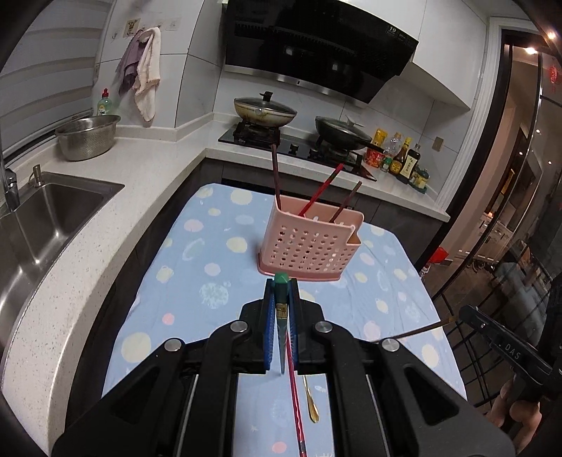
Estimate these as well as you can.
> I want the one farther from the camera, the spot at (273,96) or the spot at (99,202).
the spot at (273,96)
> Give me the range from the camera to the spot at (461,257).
about 2.345 m
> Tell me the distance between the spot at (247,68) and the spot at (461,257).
about 3.417 m
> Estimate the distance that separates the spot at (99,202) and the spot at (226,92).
about 1.078 m
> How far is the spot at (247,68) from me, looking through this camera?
about 0.968 m
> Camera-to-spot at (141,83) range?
about 0.519 m
